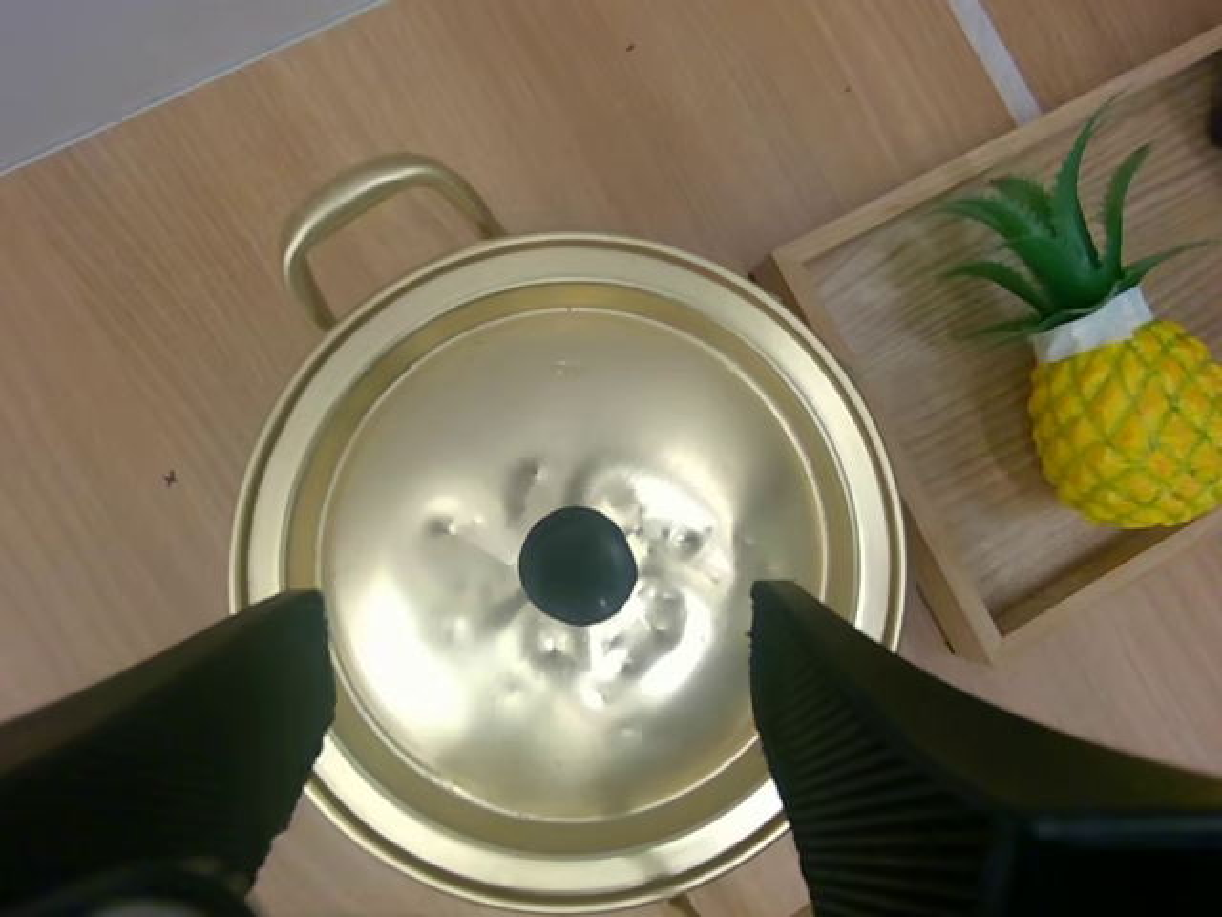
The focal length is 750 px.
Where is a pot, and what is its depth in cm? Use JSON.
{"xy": [537, 469], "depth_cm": 19.1}
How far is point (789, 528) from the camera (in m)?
0.199
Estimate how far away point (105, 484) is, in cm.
24.8
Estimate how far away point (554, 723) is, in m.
0.187
